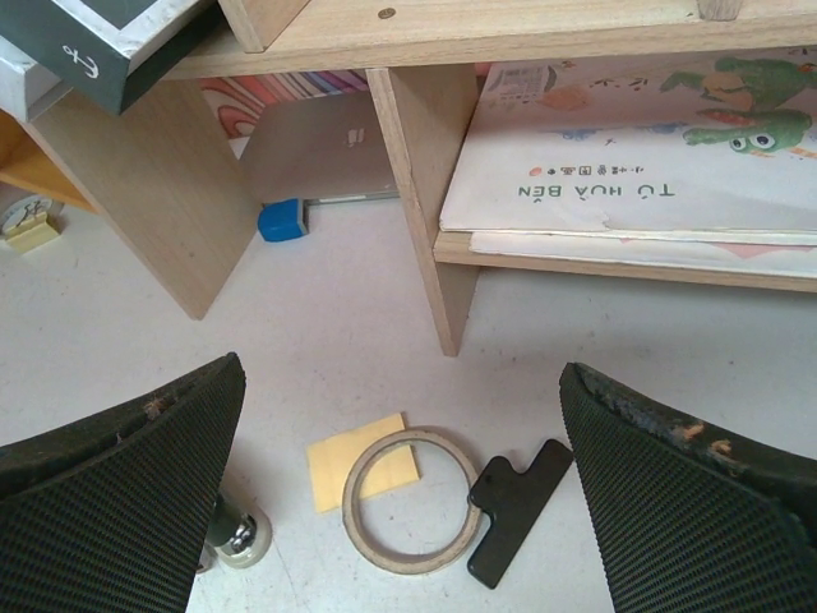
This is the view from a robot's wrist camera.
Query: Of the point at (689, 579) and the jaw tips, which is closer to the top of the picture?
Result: The jaw tips.
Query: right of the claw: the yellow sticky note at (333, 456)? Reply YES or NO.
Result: NO.
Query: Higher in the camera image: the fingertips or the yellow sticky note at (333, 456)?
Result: The fingertips.
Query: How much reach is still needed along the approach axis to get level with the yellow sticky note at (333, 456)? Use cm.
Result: About 7.2 centimetres.
